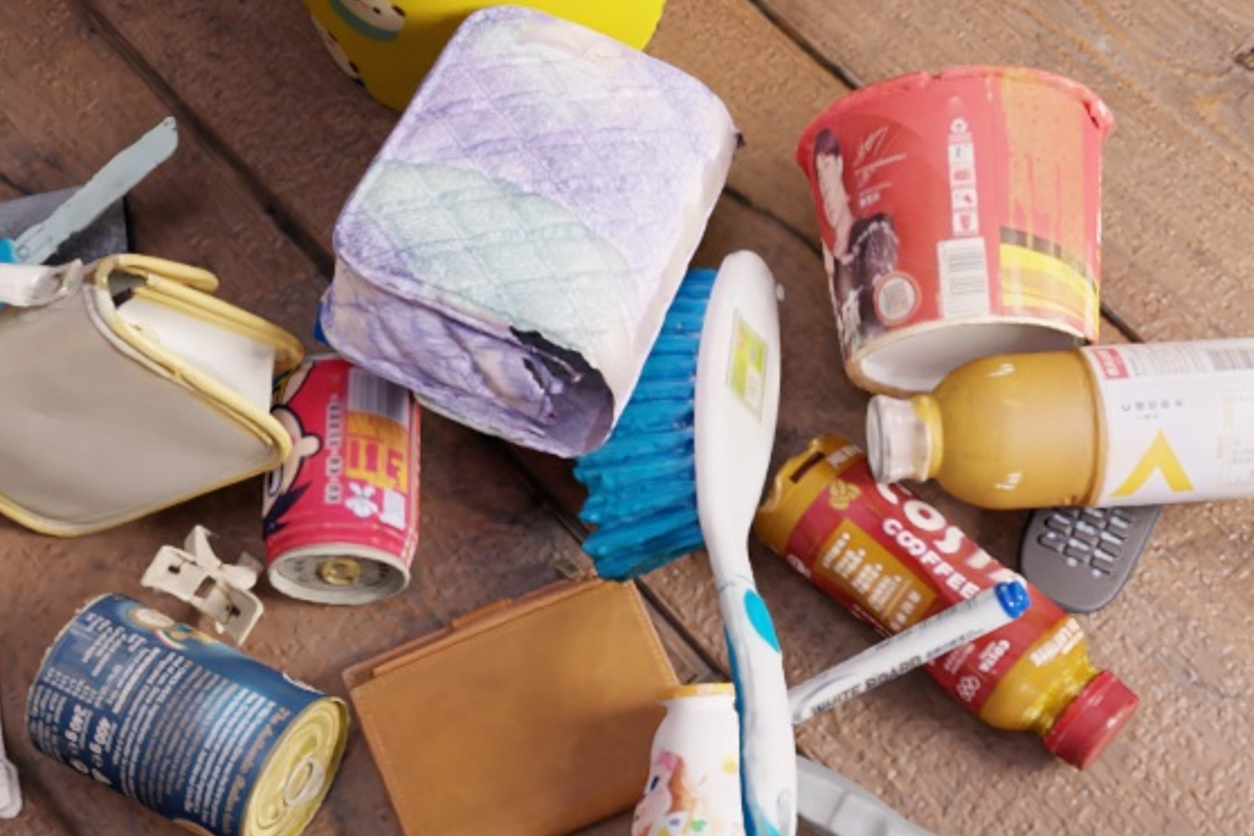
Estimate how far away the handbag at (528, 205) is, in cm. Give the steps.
Edges: (605, 35), (438, 413)
Real size ≈ 17.5 cm
Size in the image = √((605 − 438)² + (413 − 35)²) = 413 px
Focal length ≈ 2060 px
Distance = focal length × real size ÷ size in the image = 2060 × 17.5 ÷ 413 = 87.3 cm
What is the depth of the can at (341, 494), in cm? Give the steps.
Edges: (333, 354), (331, 605)
Real size ≈ 10.9 cm
Size in the image = √((333 − 331)² + (605 − 354)²) = 251 px
Distance = focal length × real size ÷ size in the image = 2060 × 10.9 ÷ 251 = 89.5 cm
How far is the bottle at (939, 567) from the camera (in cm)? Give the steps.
Edges: (779, 467), (1114, 737)
Real size ≈ 18.1 cm
Size in the image = √((1114 − 779)² + (737 − 467)²) = 430 px
Distance = focal length × real size ÷ size in the image = 2060 × 18.1 ÷ 430 = 86.7 cm
